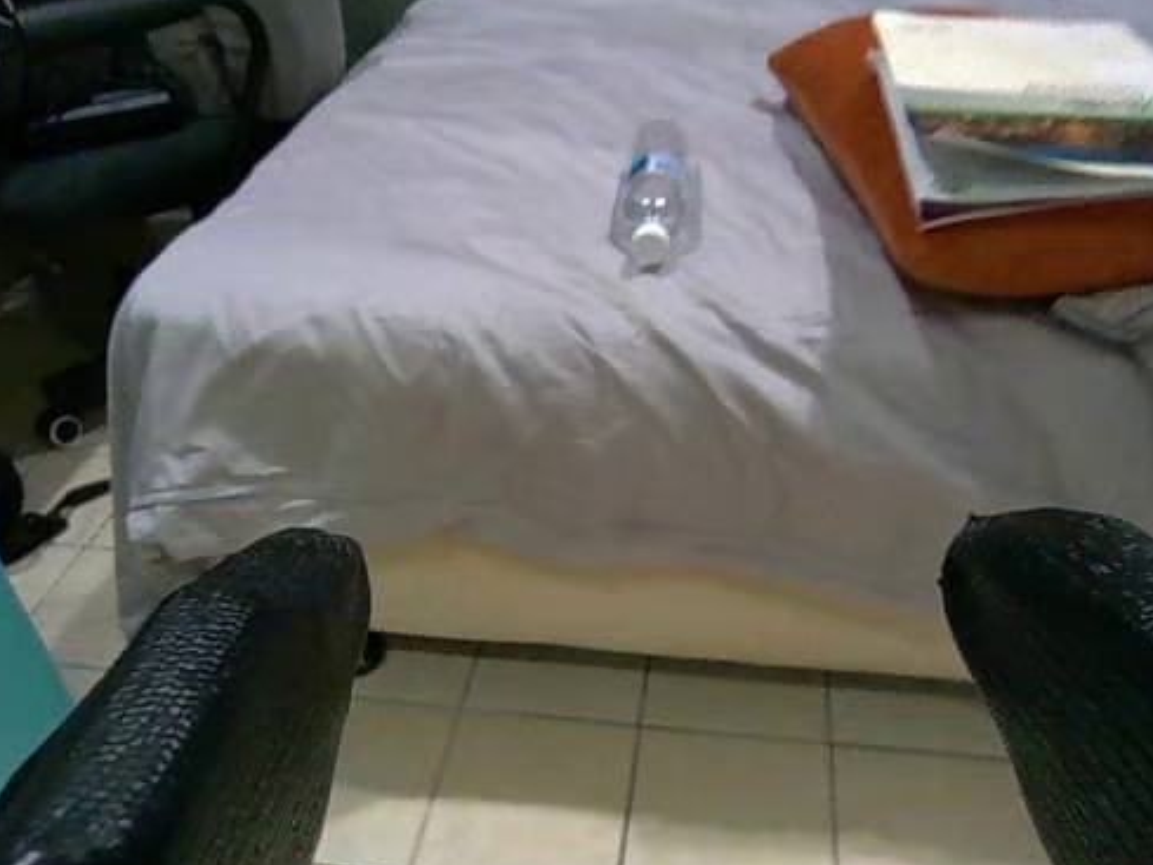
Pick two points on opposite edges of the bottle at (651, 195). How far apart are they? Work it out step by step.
Physical size ≈ 6.0 cm
Endpoints: (618, 195), (694, 195)
Size in the image = 694 − 618 = 76 px
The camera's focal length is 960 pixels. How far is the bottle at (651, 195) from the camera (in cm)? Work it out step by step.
Distance from the camera = focal length × physical size ÷ size in the image = 960 × 6.0 ÷ 76 = 75.8 cm
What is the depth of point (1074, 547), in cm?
8.2
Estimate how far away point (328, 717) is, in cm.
8.9
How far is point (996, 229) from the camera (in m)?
0.58
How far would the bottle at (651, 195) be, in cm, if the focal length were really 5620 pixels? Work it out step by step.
Distance from the camera = focal length × physical size ÷ size in the image = 5620 × 6.0 ÷ 76 = 443.7 cm
